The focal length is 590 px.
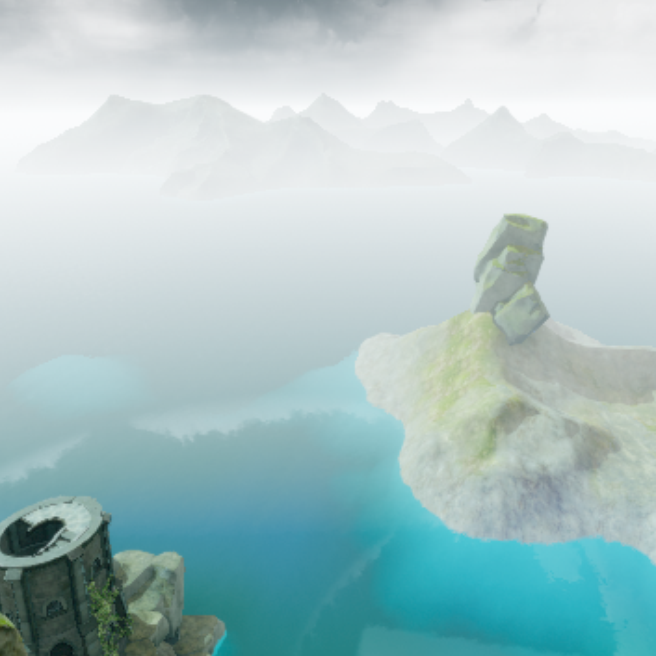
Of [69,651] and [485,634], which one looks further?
[485,634]

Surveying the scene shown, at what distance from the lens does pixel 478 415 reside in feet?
228

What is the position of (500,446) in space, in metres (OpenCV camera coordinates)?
(19.60, 13.06, 66.37)

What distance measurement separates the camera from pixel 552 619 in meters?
54.3

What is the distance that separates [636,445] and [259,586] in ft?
148

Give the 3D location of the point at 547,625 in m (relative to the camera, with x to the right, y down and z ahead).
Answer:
(19.74, 26.00, 54.21)

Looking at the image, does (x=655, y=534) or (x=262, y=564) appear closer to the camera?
(x=655, y=534)

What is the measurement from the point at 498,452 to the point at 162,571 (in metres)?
35.2

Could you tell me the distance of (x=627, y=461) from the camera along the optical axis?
6583 centimetres

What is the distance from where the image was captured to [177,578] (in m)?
52.9

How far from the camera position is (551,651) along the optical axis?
53.0 metres

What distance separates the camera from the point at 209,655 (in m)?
50.3

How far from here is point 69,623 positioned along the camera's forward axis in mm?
42712

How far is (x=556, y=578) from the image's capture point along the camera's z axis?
56445mm

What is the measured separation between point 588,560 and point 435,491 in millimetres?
16197

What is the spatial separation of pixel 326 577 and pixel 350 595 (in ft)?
13.8

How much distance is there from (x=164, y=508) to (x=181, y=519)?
3347mm

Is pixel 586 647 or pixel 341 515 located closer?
pixel 586 647

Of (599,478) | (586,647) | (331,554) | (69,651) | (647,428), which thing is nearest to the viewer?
(69,651)

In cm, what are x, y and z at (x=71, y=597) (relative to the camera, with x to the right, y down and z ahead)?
(-1597, 1695, 4229)

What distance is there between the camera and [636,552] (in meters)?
57.5

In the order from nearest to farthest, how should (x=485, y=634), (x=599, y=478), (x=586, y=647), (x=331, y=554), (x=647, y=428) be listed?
(x=586, y=647) → (x=485, y=634) → (x=599, y=478) → (x=331, y=554) → (x=647, y=428)

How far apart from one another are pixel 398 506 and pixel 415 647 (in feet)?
49.4
